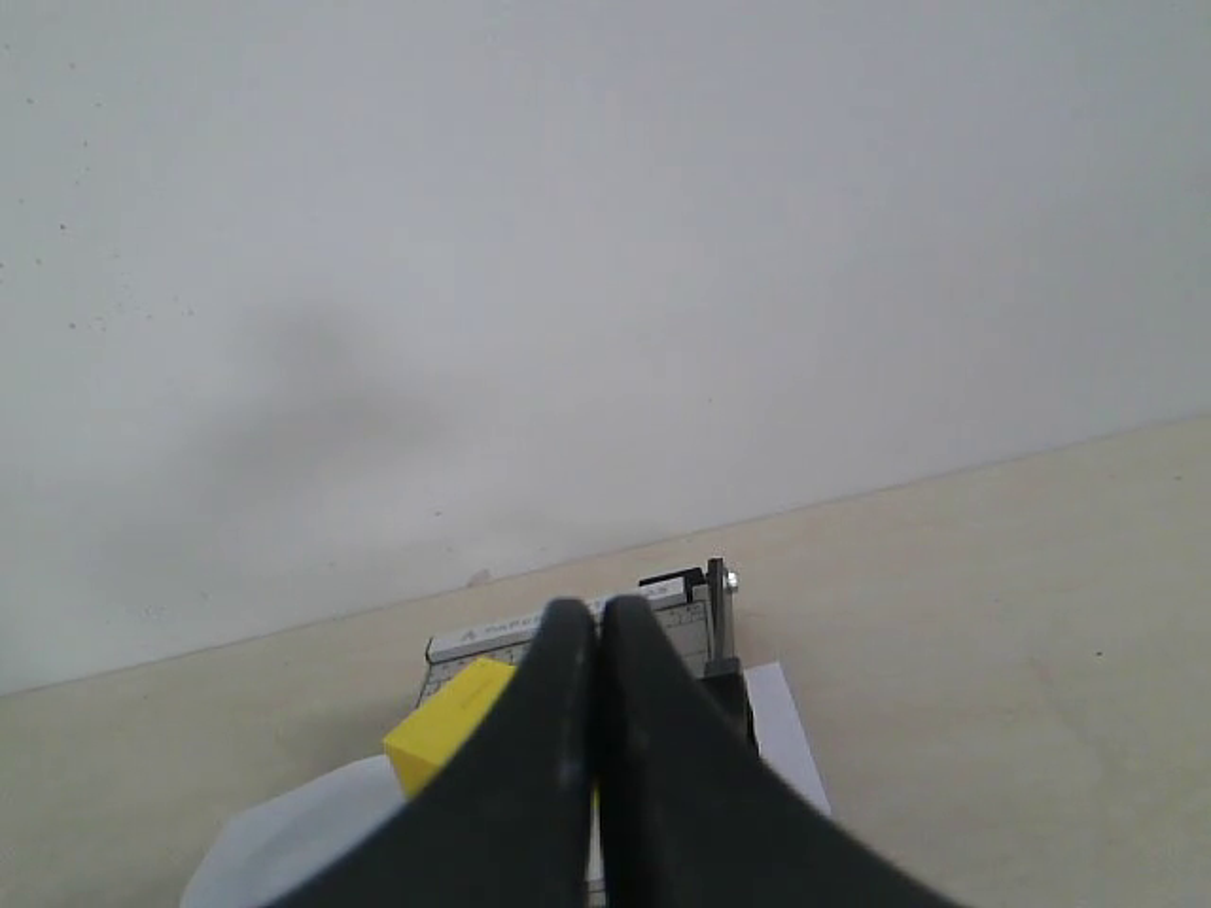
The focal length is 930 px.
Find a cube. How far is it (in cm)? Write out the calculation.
Location: (443, 729)
Opposite edges: (396, 769), (503, 662)
Span in pixels = sqrt((503 - 396)^2 + (769 - 662)^2) = 151 px
Physical span ≈ 6.4 cm
Distance = focal length * physical span / span in pixels = 930 * 6.4 / 151 = 39.4 cm
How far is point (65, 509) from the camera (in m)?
0.735
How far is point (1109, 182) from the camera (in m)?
0.584
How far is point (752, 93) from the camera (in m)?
0.578
